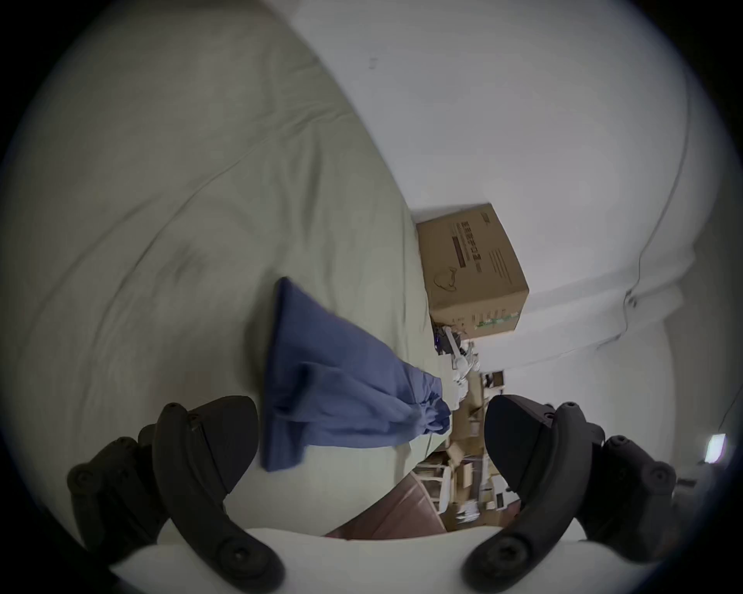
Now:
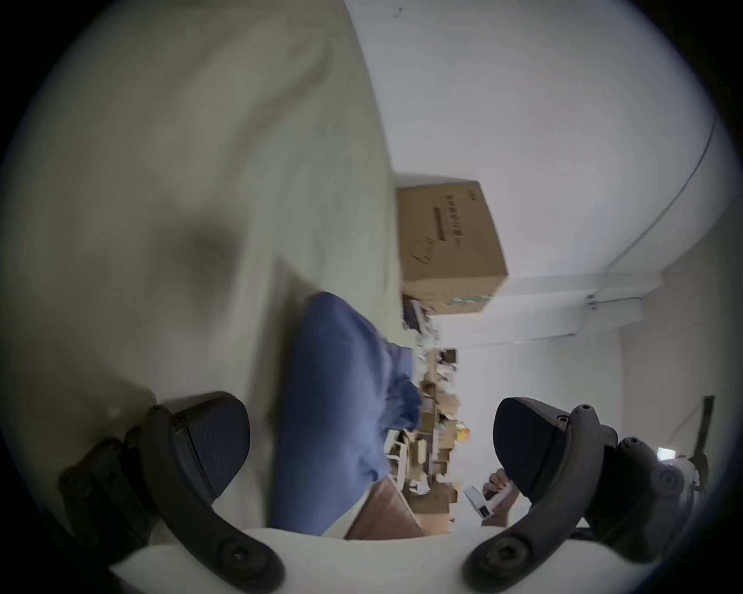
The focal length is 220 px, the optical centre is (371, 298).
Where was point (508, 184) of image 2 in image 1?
[519, 199]
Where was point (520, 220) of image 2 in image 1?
[539, 231]
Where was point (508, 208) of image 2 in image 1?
[524, 222]
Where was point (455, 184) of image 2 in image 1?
[469, 210]
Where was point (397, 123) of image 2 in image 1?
[404, 166]
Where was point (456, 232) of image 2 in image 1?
[475, 257]
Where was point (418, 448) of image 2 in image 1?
[464, 471]
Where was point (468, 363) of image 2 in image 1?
[514, 382]
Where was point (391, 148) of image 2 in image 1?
[405, 189]
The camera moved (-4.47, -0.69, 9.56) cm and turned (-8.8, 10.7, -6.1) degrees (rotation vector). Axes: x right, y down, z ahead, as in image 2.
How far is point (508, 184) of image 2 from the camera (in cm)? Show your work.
In image 1: (519, 199)
Lens distortion: too large to triangulate
Depth by eye ≈ 103.2 cm
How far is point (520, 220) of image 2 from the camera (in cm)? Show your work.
In image 1: (539, 231)
Lens distortion: too large to triangulate
Depth by eye ≈ 131.8 cm
